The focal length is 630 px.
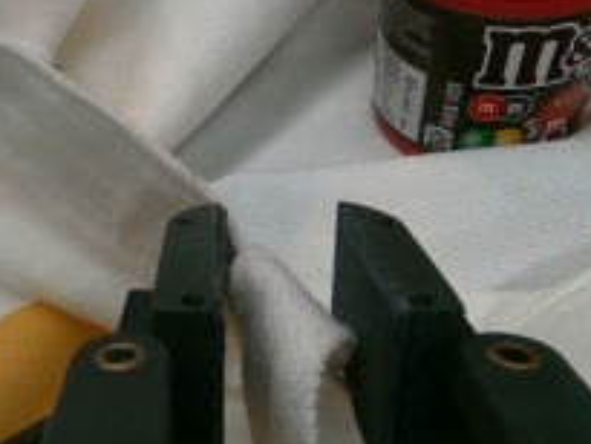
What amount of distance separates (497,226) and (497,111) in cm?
6.2

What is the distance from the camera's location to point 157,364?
0.069m

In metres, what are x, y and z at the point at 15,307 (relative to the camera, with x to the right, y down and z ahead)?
(-0.057, 0.017, 0.121)

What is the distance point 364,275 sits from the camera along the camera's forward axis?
8.8cm

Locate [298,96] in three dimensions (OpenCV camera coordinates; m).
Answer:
(0.000, -0.044, 0.223)

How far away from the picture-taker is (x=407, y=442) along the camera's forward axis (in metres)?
0.078

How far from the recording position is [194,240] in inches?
3.62

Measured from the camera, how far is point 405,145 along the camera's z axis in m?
0.202

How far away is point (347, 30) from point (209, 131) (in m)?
0.068

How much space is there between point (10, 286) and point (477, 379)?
0.315 feet

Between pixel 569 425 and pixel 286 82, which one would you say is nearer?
pixel 569 425

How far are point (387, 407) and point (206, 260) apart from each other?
0.030m

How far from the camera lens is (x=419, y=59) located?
174 millimetres

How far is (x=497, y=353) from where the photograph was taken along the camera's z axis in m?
0.075

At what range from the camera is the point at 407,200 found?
0.139m

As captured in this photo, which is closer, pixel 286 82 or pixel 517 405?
pixel 517 405

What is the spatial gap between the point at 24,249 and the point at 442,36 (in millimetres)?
114

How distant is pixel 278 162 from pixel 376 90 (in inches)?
1.53

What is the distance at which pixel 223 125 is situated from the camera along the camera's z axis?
0.697 ft

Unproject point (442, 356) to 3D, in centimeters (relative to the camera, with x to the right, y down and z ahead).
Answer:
(1.7, 1.6, 7.7)
